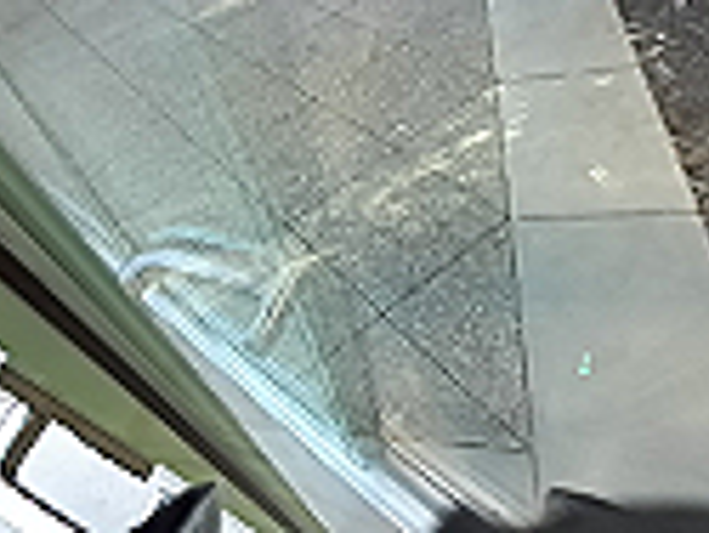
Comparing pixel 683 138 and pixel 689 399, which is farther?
pixel 683 138

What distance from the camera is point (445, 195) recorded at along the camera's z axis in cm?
138.5

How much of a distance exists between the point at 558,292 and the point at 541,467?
1.451 ft

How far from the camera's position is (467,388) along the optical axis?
4.037ft

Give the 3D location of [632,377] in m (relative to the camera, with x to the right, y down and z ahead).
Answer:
(0.616, 0.247, 1.187)

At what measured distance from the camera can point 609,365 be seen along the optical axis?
121.1 centimetres

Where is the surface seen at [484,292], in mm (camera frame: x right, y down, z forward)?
(333, 66, 1346)

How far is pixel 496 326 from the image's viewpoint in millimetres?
1308

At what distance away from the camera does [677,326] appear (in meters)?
1.233

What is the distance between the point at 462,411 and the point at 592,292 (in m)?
0.453

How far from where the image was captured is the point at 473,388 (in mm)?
1229

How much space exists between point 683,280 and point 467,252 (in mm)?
505

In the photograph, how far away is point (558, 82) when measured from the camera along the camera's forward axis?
1.757m

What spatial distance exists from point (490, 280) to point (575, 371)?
0.971 ft

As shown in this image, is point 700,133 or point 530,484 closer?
point 530,484

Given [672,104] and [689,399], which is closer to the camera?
[689,399]

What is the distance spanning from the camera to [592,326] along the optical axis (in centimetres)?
127.2

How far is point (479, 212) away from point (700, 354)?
23.04 inches

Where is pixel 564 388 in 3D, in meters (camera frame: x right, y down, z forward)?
(0.475, 0.278, 1.202)

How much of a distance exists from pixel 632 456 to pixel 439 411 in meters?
0.397

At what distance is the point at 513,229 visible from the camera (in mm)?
1461

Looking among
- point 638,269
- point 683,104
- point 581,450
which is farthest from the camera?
point 683,104

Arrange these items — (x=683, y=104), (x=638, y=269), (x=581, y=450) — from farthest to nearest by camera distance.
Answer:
(x=683, y=104) > (x=638, y=269) > (x=581, y=450)
